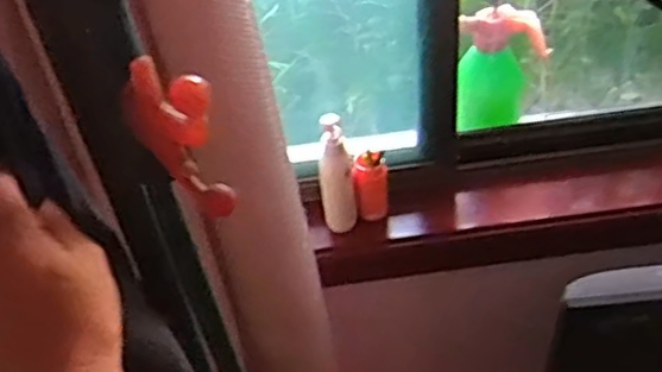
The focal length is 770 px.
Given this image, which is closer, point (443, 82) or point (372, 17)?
point (443, 82)

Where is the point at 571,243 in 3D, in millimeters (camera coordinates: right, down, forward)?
(382, 91, 1223)

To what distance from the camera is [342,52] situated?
159.3 centimetres

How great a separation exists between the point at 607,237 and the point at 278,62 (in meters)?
0.74

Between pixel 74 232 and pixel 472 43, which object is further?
pixel 472 43

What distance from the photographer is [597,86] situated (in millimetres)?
1482

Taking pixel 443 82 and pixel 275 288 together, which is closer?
pixel 275 288

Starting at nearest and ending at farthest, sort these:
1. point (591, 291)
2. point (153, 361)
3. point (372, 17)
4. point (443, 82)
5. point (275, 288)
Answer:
point (153, 361)
point (591, 291)
point (275, 288)
point (443, 82)
point (372, 17)

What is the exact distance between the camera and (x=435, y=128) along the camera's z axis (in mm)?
1199

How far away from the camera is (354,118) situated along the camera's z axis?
5.222 ft

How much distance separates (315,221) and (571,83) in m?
0.65

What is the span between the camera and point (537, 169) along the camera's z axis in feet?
4.08

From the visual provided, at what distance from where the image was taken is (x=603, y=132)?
1250mm

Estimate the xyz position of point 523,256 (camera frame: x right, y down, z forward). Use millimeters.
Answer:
(316, 115, 1261)

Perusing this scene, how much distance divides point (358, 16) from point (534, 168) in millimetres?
536

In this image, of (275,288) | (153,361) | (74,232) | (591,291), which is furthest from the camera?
(275,288)

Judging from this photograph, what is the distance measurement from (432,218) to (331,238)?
0.17 metres

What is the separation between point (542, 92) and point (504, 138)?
47.3 cm

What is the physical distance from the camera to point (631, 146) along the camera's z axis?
124.1cm

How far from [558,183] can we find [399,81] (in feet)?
1.55

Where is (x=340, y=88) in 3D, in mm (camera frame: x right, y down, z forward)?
(20, -203, 1600)

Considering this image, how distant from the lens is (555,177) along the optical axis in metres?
1.24

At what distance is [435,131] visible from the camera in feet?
3.94
